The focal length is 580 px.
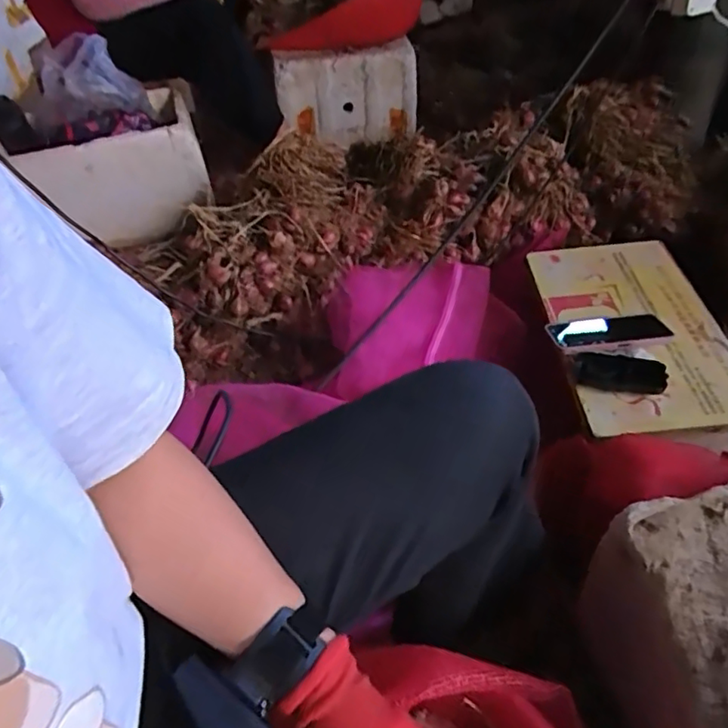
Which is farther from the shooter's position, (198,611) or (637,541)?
(637,541)

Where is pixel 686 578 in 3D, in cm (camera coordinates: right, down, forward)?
(28.3, 18.7, 50.7)

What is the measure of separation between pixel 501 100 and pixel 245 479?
59.00 inches

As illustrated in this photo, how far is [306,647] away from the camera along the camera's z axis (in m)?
0.344

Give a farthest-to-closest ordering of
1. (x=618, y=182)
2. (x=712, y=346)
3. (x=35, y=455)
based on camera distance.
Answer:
(x=618, y=182)
(x=712, y=346)
(x=35, y=455)

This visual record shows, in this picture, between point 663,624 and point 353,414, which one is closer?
point 353,414

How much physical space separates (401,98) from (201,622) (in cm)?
162.0

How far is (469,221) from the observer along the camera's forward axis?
1.109 metres

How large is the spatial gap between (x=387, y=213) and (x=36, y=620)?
1.024 metres

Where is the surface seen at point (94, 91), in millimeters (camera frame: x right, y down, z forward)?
(-624, -631, 1338)

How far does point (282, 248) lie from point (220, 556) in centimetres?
76.1

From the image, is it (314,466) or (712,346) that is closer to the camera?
(314,466)

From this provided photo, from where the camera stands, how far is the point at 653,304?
36.27 inches

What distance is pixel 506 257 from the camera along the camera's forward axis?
1130mm

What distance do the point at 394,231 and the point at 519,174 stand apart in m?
0.262

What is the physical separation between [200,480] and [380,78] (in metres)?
1.520

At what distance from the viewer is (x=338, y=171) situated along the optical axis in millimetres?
1215

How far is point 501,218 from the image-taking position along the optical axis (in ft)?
3.651

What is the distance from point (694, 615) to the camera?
0.485 meters

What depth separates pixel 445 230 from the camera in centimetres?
111.4

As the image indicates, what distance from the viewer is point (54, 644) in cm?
24.3

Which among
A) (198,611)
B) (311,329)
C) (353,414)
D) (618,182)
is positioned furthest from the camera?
(618,182)

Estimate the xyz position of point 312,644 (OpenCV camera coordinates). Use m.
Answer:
(-0.031, 0.168, 0.347)
